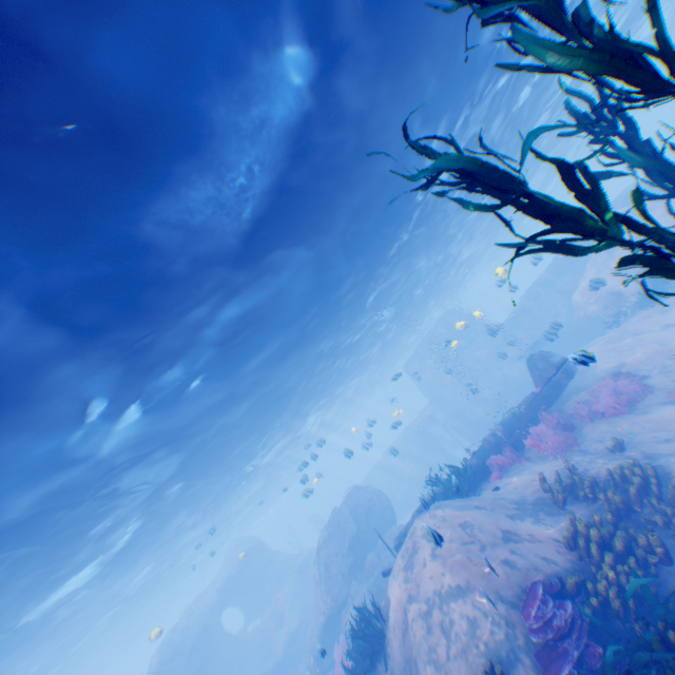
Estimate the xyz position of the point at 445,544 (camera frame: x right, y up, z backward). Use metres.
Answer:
(2.87, -5.50, -8.96)

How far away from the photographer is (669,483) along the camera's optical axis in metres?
7.81

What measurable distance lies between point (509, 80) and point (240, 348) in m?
16.3

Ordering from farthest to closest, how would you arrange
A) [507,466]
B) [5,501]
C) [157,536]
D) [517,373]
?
[517,373] → [157,536] → [507,466] → [5,501]

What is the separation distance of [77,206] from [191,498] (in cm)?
2149

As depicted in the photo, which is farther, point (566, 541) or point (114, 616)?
point (114, 616)

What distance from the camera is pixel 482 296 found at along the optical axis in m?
70.7

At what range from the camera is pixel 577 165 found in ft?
8.93

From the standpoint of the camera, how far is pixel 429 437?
32344 millimetres

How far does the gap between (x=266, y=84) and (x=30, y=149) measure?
14.6 feet

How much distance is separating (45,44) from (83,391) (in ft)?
25.6

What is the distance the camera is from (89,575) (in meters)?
18.7

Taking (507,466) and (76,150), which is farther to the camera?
(507,466)

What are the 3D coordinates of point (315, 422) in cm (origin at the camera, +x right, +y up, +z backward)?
(-224, -879, -3494)

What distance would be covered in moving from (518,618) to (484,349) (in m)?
26.9

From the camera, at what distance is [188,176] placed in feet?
23.7

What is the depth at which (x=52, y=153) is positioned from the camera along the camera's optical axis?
5.36 metres

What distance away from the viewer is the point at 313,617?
18781mm

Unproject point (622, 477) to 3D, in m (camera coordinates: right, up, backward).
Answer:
(7.46, -3.66, -8.83)

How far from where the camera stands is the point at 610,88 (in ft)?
7.73

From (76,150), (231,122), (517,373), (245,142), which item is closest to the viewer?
(76,150)

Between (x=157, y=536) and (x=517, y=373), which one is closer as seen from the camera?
(x=157, y=536)

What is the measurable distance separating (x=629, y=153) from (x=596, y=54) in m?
3.36
